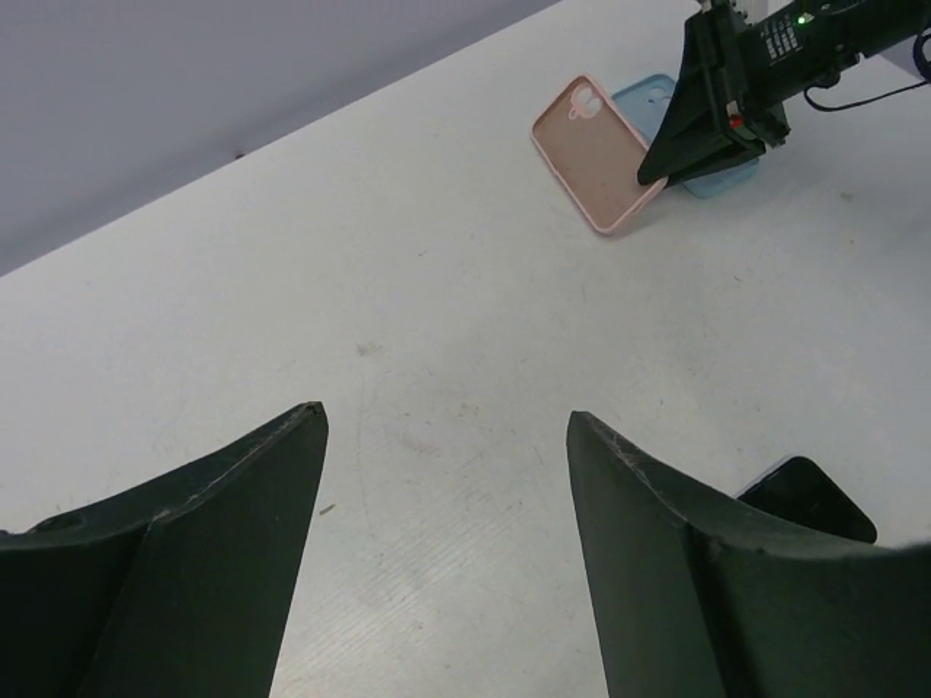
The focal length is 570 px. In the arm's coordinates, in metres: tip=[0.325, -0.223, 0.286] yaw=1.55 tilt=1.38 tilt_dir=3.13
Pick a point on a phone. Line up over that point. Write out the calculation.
Phone: at (592, 149)
Where the gripper would land: (468, 571)
Offset right in the image ≈ 0.111 m
Offset up in the image ≈ 0.356 m
Image right, in the arm's axes = (cos(yaw), sin(yaw)) = (cos(1.55), sin(1.55)) = (0.021, 1.000)
Image up, in the arm's axes = (-sin(yaw), cos(yaw)) = (-1.000, 0.021)
Move = offset right × image right + offset up × image up = 0.111 × (0.021, 1.000) + 0.356 × (-1.000, 0.021) = (-0.354, 0.118) m
Goal = tip + move = (0.325, -0.223) + (-0.354, 0.118) = (-0.029, -0.105) m
Length of the move = √((-0.354)² + 0.118²) = 0.373 m
Lined up before the move (within 0.02 m)? 0.373 ≥ 0.02, so no
